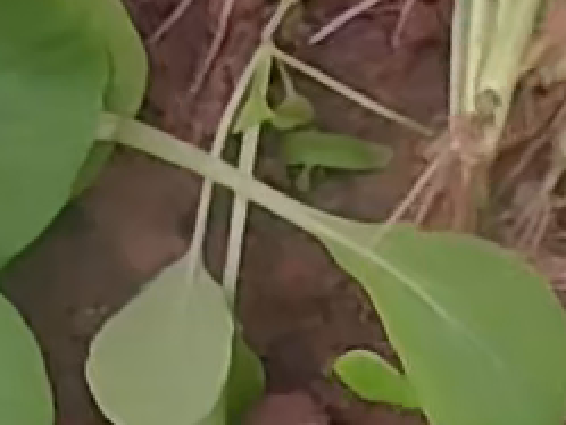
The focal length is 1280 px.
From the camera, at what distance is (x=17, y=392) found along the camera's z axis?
34.4 centimetres

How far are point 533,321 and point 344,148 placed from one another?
87 mm

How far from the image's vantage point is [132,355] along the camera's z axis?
374 millimetres

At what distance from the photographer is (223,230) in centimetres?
39.0

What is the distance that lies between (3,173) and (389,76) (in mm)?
130

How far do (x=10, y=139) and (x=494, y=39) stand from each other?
14.4cm

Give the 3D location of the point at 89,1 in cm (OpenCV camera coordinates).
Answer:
(-5.6, -6.1, 37.6)

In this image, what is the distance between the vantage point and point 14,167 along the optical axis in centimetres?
38.1

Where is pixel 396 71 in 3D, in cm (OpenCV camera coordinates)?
(3.7, -4.6, 42.5)

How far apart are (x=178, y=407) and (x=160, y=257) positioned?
5.5 centimetres

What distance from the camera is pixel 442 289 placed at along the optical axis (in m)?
0.369

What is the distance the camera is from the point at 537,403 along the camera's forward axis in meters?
0.384

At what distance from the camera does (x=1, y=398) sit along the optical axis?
13.46 inches

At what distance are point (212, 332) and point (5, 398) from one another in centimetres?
6.8

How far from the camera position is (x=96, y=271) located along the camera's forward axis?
1.368 feet

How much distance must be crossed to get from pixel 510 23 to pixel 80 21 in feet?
0.409

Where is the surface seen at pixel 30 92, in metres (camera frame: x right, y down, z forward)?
(-0.075, -0.036, 0.381)

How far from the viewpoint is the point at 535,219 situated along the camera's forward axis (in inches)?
16.05
